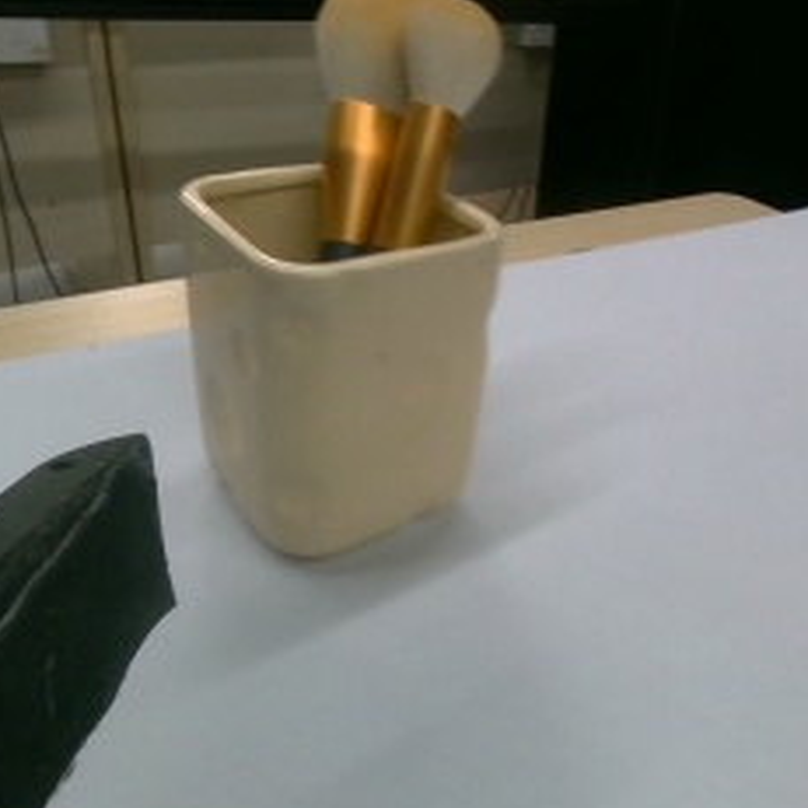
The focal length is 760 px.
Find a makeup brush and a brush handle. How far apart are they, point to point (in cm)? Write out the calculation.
Makeup brush: at (456, 50), depth ≈ 22.6 cm
Brush handle: at (428, 131), depth ≈ 23.5 cm
Difference across the image ≈ 2.2 cm
Depth difference = 23.5 - 22.6 = 0.9 cm
Straight-line distance = √(difference across the image² + depth difference²) = √(2.2² + 0.9²) = 2.4 cm
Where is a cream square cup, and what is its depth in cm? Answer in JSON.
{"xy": [341, 348], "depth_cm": 20.8}
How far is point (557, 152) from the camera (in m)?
1.445
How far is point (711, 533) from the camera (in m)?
0.290
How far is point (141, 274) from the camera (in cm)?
149.1
